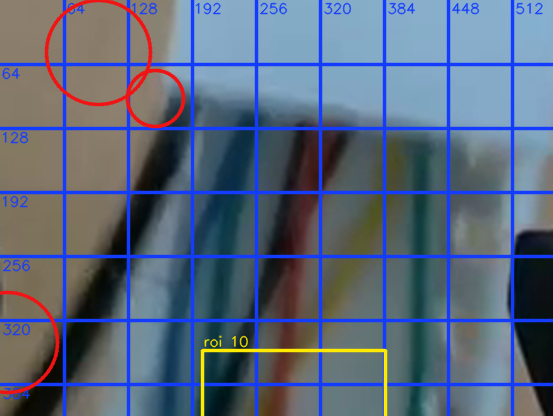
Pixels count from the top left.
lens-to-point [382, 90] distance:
5.8 in
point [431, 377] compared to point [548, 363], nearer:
point [548, 363]
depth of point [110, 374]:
7.7 in
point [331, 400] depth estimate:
7.9 in
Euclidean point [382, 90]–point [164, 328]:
3.0 in
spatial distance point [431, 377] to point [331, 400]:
0.8 in
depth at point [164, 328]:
7.7 in
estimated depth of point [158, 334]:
7.7 in
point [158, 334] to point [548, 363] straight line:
4.6 in
